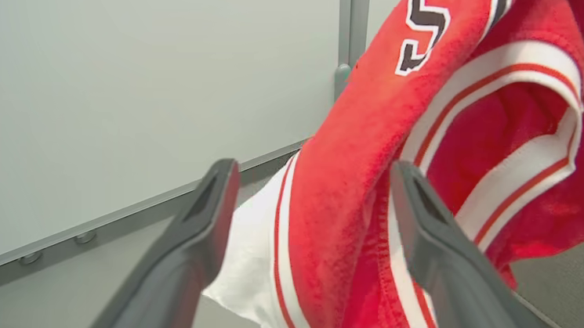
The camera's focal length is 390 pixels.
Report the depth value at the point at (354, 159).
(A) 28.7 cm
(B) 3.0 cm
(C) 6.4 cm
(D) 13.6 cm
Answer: (D) 13.6 cm
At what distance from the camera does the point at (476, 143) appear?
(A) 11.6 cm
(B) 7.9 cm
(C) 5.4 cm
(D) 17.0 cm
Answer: (D) 17.0 cm
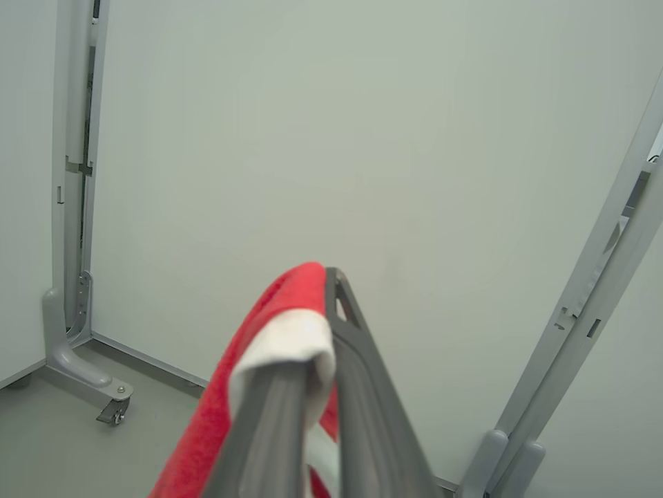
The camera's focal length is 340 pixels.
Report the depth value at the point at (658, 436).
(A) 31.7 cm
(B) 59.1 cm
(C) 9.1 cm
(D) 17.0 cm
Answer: (B) 59.1 cm
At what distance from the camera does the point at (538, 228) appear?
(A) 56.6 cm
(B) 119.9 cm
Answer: (A) 56.6 cm
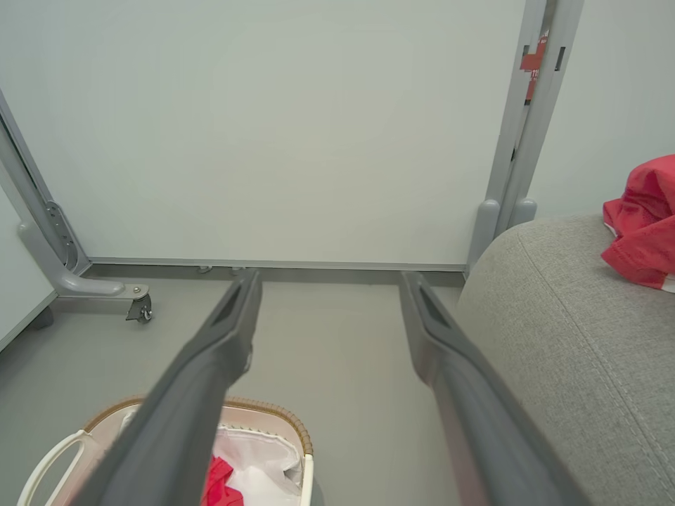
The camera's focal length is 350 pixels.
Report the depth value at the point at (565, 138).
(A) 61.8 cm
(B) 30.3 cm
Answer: (A) 61.8 cm
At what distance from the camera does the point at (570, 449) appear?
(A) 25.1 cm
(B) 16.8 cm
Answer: (A) 25.1 cm
